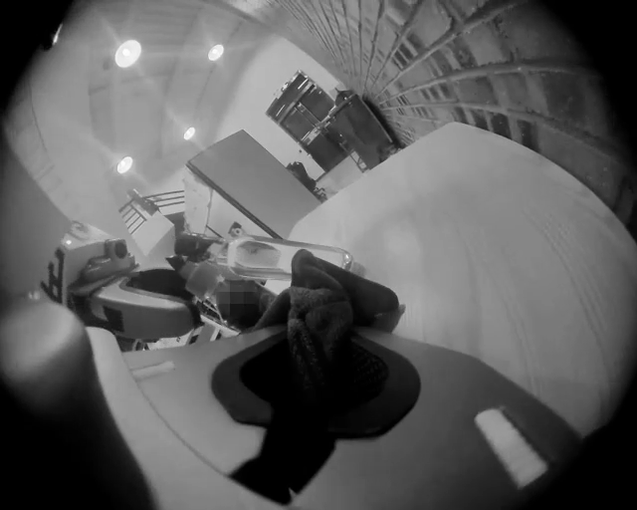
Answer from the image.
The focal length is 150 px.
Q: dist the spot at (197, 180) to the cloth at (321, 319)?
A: 186.6 cm
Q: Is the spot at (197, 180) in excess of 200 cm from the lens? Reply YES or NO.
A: NO
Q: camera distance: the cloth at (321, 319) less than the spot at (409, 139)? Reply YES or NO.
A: YES
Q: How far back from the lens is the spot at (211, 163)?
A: 125.8 cm
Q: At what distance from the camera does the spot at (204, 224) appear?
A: 187.6 cm
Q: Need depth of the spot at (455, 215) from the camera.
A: 13.0 cm
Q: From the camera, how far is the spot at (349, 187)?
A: 40.9 cm
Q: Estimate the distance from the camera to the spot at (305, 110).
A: 364.4 cm
